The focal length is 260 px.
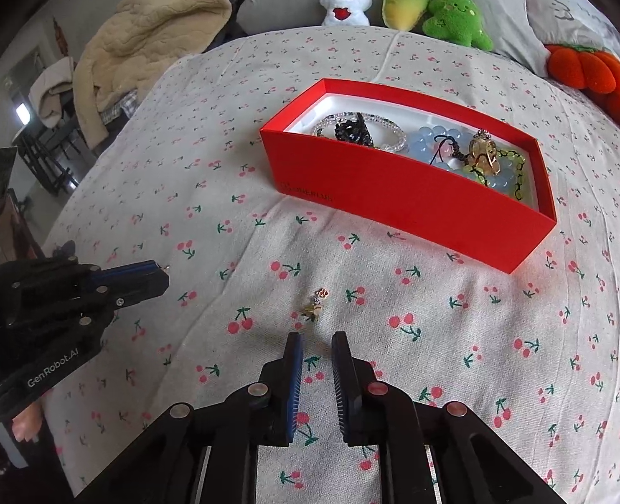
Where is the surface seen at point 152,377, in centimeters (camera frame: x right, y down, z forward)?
(-9.6, 7.3, 12.0)

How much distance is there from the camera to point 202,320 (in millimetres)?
141

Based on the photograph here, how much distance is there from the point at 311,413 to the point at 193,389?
66mm

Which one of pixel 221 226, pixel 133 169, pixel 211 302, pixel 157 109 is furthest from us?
pixel 157 109

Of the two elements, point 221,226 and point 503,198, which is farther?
point 221,226

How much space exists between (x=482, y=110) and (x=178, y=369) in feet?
1.236

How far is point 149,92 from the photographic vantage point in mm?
486

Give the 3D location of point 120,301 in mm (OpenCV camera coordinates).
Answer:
(-108, 25, 116)

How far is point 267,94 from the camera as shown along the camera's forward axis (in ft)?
0.921

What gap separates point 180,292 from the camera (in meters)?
0.154

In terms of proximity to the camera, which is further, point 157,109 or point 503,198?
point 157,109

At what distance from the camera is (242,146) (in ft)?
0.731

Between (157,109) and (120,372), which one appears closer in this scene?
(120,372)

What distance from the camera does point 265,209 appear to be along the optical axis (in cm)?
17.7

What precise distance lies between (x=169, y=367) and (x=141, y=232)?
12.6cm

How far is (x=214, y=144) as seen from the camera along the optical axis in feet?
0.773

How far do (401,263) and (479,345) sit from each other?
0.219ft

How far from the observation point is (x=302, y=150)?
0.144m

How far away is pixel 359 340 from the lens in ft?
0.410

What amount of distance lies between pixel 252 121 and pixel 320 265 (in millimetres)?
192

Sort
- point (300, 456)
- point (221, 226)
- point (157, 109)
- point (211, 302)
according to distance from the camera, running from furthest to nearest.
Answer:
point (157, 109) → point (221, 226) → point (211, 302) → point (300, 456)

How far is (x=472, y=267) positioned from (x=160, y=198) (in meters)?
0.254

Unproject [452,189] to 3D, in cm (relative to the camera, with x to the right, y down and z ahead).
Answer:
(7.1, -3.3, 11.2)
